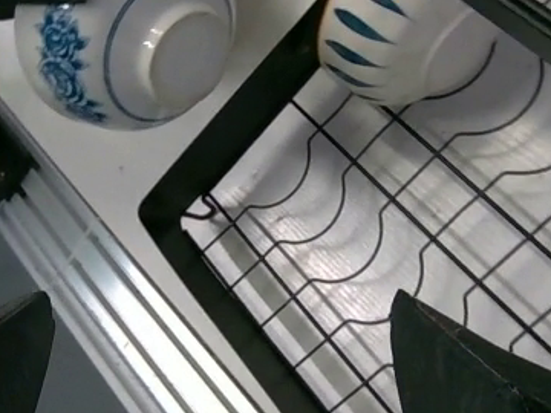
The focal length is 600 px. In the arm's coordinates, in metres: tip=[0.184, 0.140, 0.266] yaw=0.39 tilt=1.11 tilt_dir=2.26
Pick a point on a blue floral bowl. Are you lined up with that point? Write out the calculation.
Blue floral bowl: at (127, 58)
Going straight down, the gripper lands at: (447, 314)
Error right in the picture ≈ -0.092 m
Error up in the picture ≈ 0.111 m
Picture right, in the arm's axes = (cos(yaw), sin(yaw)) = (cos(0.39), sin(0.39)) = (0.925, 0.380)
Picture up, in the arm's axes = (-sin(yaw), cos(yaw)) = (-0.380, 0.925)
Move = error right · picture right + error up · picture up = -0.092 · (0.925, 0.380) + 0.111 · (-0.380, 0.925) = (-0.127, 0.068) m
Goal = tip + move = (0.184, 0.140) + (-0.127, 0.068) = (0.057, 0.208) m
Distance to move = √((-0.127)² + 0.068²) = 0.144 m
Lined up (within 0.02 m)? 0.144 ≥ 0.02, so no
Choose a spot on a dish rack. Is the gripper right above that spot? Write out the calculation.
Dish rack: at (539, 201)
Going straight down, the gripper lands at: (447, 314)
Error right in the picture ≈ 0.054 m
Error up in the picture ≈ 0.062 m
Picture right, in the arm's axes = (cos(yaw), sin(yaw)) = (cos(0.39), sin(0.39)) = (0.925, 0.380)
Picture up, in the arm's axes = (-sin(yaw), cos(yaw)) = (-0.380, 0.925)
Move = error right · picture right + error up · picture up = 0.054 · (0.925, 0.380) + 0.062 · (-0.380, 0.925) = (0.026, 0.078) m
Goal = tip + move = (0.184, 0.140) + (0.026, 0.078) = (0.210, 0.218) m
Distance to move = √(0.026² + 0.078²) = 0.082 m
Lined up (within 0.02 m)? 0.082 ≥ 0.02, so no
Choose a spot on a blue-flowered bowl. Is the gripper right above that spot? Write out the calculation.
Blue-flowered bowl: at (400, 40)
Going straight down, the gripper lands at: (447, 314)
Error right in the picture ≈ 0.004 m
Error up in the picture ≈ 0.133 m
Picture right, in the arm's axes = (cos(yaw), sin(yaw)) = (cos(0.39), sin(0.39)) = (0.925, 0.380)
Picture up, in the arm's axes = (-sin(yaw), cos(yaw)) = (-0.380, 0.925)
Move = error right · picture right + error up · picture up = 0.004 · (0.925, 0.380) + 0.133 · (-0.380, 0.925) = (-0.047, 0.125) m
Goal = tip + move = (0.184, 0.140) + (-0.047, 0.125) = (0.137, 0.265) m
Distance to move = √((-0.047)² + 0.125²) = 0.134 m
Lined up (within 0.02 m)? 0.134 ≥ 0.02, so no
